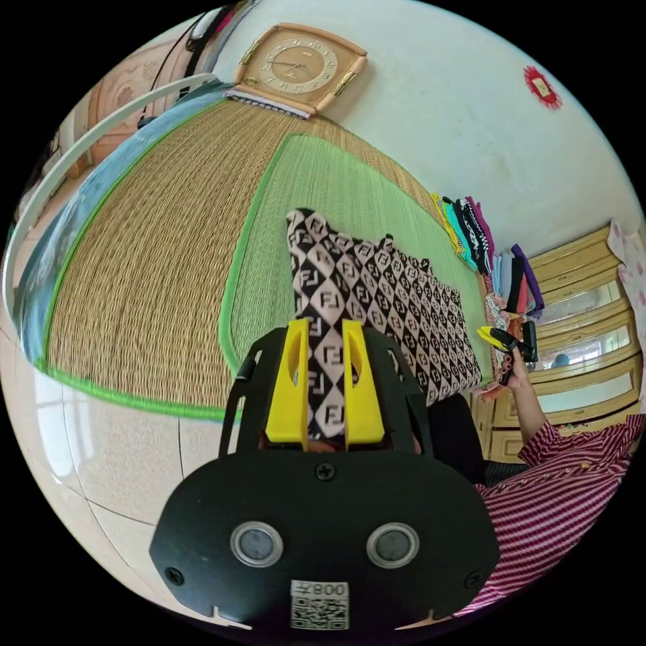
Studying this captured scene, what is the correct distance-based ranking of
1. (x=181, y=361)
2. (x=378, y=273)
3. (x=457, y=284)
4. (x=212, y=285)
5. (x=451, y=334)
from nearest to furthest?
(x=181, y=361) → (x=212, y=285) → (x=378, y=273) → (x=451, y=334) → (x=457, y=284)

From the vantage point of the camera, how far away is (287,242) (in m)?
0.296

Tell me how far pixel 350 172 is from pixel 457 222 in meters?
0.687

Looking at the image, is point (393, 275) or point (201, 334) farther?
point (393, 275)

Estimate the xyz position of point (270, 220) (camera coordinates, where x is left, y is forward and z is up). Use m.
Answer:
(0.095, 0.286, 0.186)

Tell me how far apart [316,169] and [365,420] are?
1.820 feet

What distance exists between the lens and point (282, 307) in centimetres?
26.5

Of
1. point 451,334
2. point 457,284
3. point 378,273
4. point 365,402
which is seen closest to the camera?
point 365,402

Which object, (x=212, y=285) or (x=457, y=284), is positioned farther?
(x=457, y=284)

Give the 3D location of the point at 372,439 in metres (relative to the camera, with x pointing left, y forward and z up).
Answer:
(-0.017, 0.061, -0.041)

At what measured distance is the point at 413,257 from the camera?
0.513 metres

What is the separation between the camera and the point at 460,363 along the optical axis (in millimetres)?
426

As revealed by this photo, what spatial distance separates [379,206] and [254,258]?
1.462 feet

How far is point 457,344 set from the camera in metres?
0.455

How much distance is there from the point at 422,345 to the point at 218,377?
38.0cm

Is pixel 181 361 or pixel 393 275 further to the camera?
pixel 393 275

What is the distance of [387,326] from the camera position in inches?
13.39

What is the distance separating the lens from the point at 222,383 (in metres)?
0.200

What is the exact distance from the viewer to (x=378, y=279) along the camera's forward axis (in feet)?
1.202

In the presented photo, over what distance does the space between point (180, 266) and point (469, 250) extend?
3.602 ft

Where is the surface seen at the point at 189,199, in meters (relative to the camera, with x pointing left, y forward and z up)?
(0.225, 0.216, 0.211)

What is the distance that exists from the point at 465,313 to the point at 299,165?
80.3cm

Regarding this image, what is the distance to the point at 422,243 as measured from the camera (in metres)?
0.578
